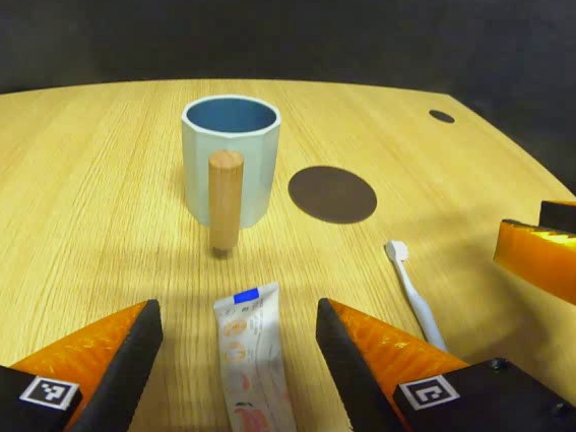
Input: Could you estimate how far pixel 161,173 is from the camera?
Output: Approx. 27.8 centimeters
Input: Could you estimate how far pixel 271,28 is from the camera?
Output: Approx. 47.1 centimeters
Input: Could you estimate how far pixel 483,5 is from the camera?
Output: Approx. 45.0 centimeters
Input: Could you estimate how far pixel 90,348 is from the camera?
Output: Approx. 9.4 centimeters
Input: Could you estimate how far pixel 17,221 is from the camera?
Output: Approx. 20.2 centimeters
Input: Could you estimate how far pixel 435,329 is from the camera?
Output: Approx. 19.5 centimeters
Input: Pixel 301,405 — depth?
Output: Approx. 15.6 centimeters
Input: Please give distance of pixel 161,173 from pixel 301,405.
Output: Approx. 24.2 centimeters
